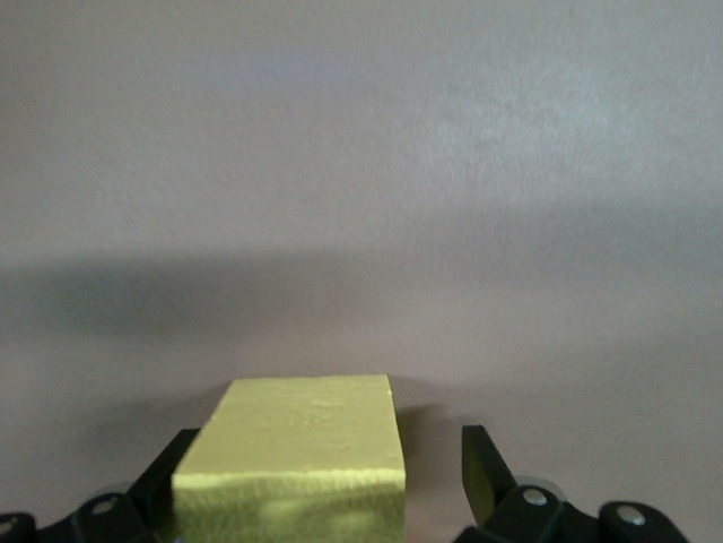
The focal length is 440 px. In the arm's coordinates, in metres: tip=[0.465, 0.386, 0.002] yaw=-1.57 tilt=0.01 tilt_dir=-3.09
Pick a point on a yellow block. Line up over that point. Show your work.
Yellow block: pixel (295, 460)
Where the gripper would land: (335, 432)
Error right in the picture ≈ -0.007 m
Error up in the picture ≈ 0.019 m, after correcting for the viewing angle (in raw pixels, the point is below the landing spot)
Picture right, in the arm's axes = (cos(yaw), sin(yaw)) = (cos(-1.57), sin(-1.57)) = (0.001, -1.000)
Picture up, in the arm's axes = (-sin(yaw), cos(yaw)) = (1.000, 0.001)
Move = error right · picture right + error up · picture up = -0.007 · (0.001, -1.000) + 0.019 · (1.000, 0.001) = (0.019, 0.007) m
Goal = tip + move = (0.465, 0.386) + (0.019, 0.007) = (0.484, 0.393) m
Distance to move = √(0.019² + 0.007²) = 0.02025 m
Lined up before the move (within 0.02 m)? 0.02025 ≥ 0.02, so no
